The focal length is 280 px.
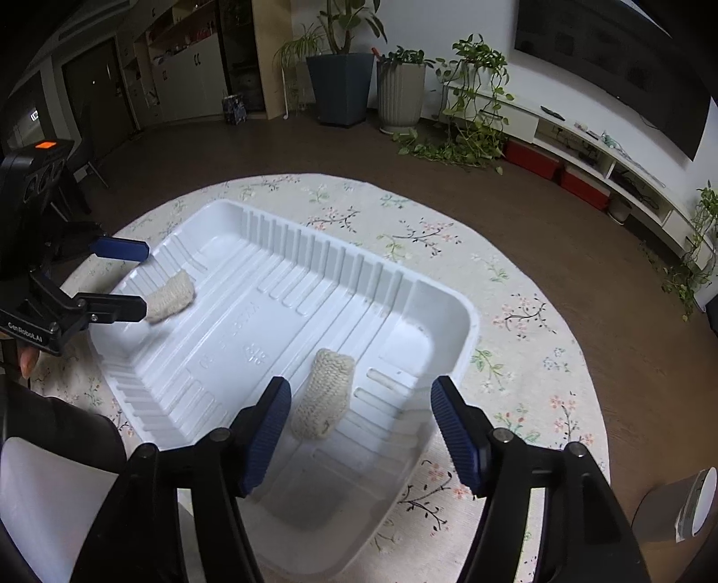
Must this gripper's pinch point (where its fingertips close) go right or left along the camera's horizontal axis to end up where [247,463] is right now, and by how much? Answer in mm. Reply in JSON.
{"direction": "left", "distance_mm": 33}

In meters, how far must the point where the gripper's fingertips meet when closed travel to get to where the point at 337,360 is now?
0.033

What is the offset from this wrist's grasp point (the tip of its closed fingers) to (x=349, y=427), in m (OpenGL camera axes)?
(-0.007, -0.033, -0.028)

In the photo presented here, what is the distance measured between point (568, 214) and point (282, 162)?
5.086 ft

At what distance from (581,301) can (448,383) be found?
3.405 ft

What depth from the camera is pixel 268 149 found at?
55.27 inches

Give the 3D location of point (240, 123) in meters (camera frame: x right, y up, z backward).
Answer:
(-1.027, 1.620, -1.802)

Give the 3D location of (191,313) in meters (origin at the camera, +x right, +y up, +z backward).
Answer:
(-0.143, -0.001, -0.203)

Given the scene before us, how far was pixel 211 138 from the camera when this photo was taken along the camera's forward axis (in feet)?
5.483

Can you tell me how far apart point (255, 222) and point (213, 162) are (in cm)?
167.4

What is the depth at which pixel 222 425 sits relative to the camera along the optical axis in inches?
6.10

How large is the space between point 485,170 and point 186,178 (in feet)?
5.744

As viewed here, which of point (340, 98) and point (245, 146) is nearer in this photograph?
point (340, 98)

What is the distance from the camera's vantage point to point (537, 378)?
169mm

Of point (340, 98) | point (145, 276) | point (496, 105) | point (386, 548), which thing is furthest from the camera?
point (340, 98)

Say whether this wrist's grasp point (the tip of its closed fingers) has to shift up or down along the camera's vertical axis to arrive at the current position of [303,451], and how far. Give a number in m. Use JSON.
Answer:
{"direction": "down", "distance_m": 0.048}

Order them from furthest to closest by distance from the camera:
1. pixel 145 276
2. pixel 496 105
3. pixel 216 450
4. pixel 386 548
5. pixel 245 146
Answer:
pixel 245 146 > pixel 496 105 > pixel 145 276 > pixel 386 548 > pixel 216 450

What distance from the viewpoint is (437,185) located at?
1121 mm

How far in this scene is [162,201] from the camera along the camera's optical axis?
3.958 feet

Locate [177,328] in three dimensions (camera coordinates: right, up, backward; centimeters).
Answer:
(-15.3, -1.4, -19.5)

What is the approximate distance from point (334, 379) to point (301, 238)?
0.120 m

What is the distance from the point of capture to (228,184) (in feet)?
1.031

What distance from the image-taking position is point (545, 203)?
43.15 inches

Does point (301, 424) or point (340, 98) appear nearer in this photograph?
point (301, 424)

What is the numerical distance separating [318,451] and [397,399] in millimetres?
59

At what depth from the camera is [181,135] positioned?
192.7cm
